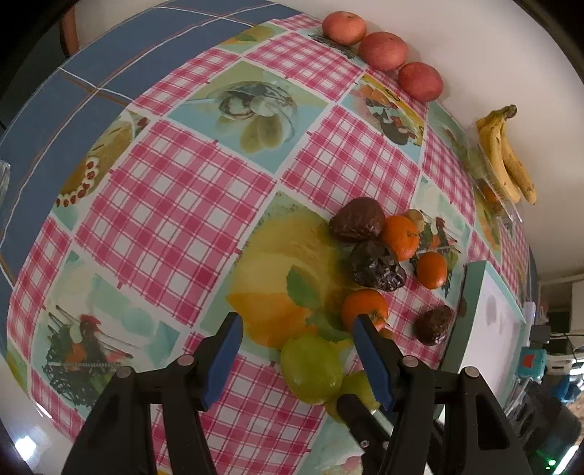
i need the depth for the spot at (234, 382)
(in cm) From where the picture was taken, the spot at (234, 382) is about 13.6cm away.
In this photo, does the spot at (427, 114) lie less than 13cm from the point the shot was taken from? no
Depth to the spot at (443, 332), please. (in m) The depth of the spot at (443, 332) is 0.167m.
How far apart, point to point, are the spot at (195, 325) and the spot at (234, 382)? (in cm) Straight-line distance, the spot at (195, 325) to the spot at (234, 382): 4.9cm.
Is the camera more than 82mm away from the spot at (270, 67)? yes
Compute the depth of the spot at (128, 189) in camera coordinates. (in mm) Relative to the camera, the spot at (128, 189) sits at a depth of 129mm.
